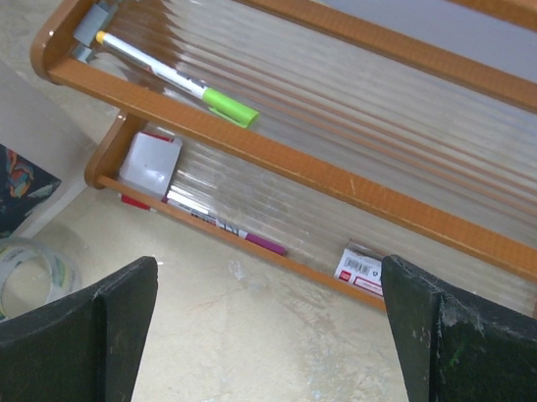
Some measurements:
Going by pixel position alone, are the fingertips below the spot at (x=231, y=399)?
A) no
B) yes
A
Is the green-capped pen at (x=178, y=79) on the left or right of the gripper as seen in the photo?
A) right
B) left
B
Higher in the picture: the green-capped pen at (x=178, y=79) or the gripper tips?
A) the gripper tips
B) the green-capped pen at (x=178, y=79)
B
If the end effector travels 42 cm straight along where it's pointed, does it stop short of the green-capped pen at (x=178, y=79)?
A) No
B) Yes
A
